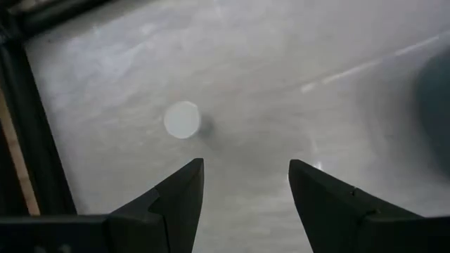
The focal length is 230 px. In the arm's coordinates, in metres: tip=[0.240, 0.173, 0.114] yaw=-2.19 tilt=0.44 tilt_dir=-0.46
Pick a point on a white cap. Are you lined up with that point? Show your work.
White cap: pixel (183, 119)
Where the gripper would land: (246, 158)
Error right in the image ~ -0.045 m
Error up in the image ~ 0.031 m
Image right, in the arm's axes = (cos(yaw), sin(yaw)) = (cos(-2.19), sin(-2.19)) = (-0.580, -0.814)
Image up, in the arm's axes = (-sin(yaw), cos(yaw)) = (0.814, -0.580)
Move = error right * image right + error up * image up = -0.045 * (-0.580, -0.814) + 0.031 * (0.814, -0.580) = (0.051, 0.019) m
New position = tip + move = (0.240, 0.173) + (0.051, 0.019) = (0.291, 0.192) m
Length of the move = sqrt(0.051**2 + 0.019**2) = 0.054 m
Lined up (within 0.02 m)? 0.054 >= 0.02, so no
